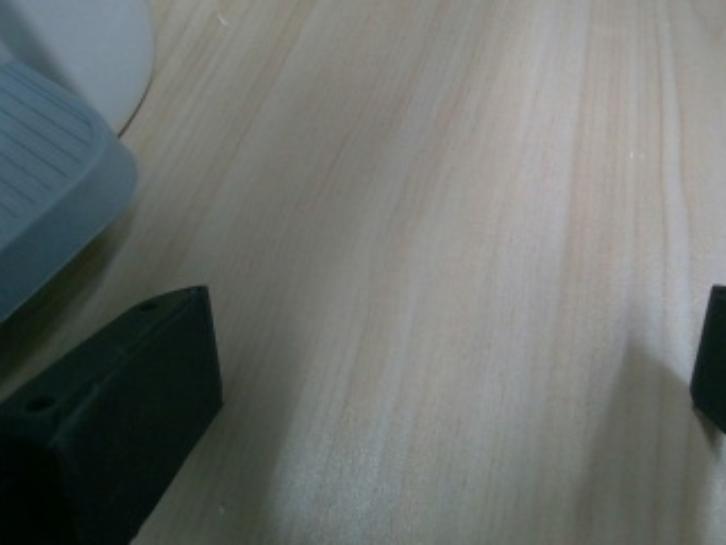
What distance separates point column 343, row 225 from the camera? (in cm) Somewhere near 11.5 cm.
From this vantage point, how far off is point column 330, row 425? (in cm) 9.5 cm from the camera.
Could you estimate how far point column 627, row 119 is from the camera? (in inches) 4.9 in or so.
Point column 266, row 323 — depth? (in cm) That's 10.5 cm.
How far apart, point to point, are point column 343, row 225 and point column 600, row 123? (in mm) About 73 mm apart.
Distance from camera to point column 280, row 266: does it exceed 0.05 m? Yes
